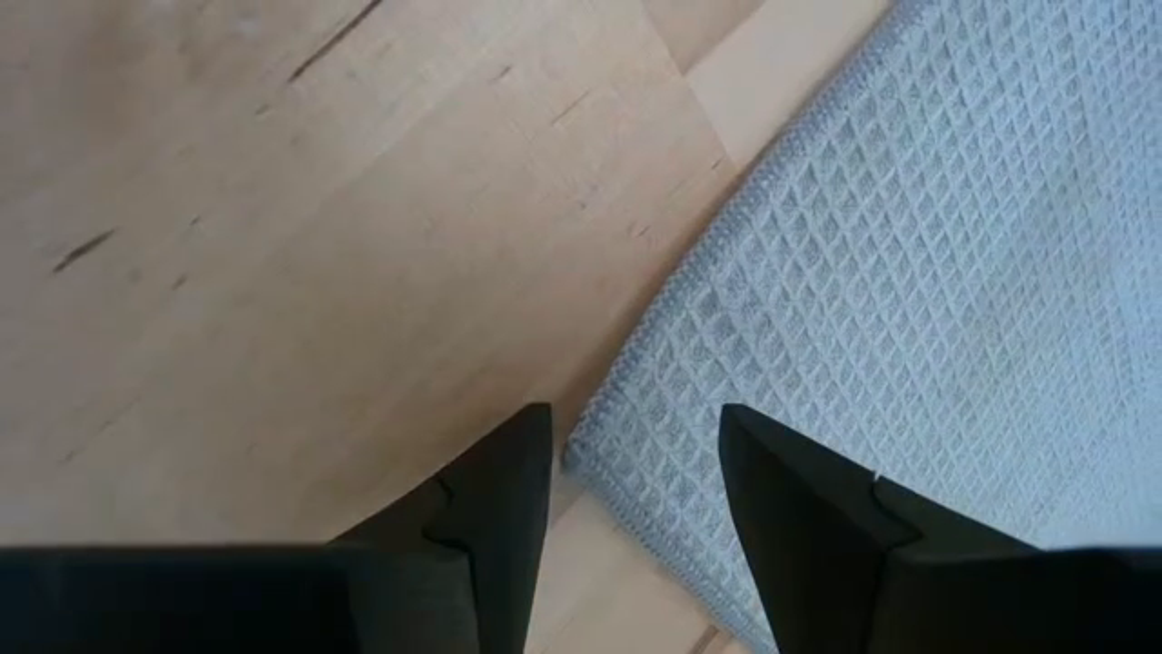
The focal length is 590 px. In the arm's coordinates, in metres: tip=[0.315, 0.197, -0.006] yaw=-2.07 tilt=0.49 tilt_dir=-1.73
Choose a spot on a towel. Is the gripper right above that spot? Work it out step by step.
Towel: at (890, 293)
Going straight down, the gripper lands at: (621, 424)
Offset right in the picture ≈ 0.078 m
Offset up in the picture ≈ 0.021 m
Picture right, in the arm's axes = (cos(yaw), sin(yaw)) = (cos(-2.07), sin(-2.07)) = (-0.479, -0.878)
Picture up, in the arm's axes = (-sin(yaw), cos(yaw)) = (0.878, -0.479)
Move = offset right × picture right + offset up × picture up = 0.078 × (-0.479, -0.878) + 0.021 × (0.878, -0.479) = (-0.019, -0.079) m
Goal = tip + move = (0.315, 0.197) + (-0.019, -0.079) = (0.296, 0.118) m
Distance to move = √((-0.019)² + (-0.079)²) = 0.081 m
Lined up (within 0.02 m)? 0.081 ≥ 0.02, so no
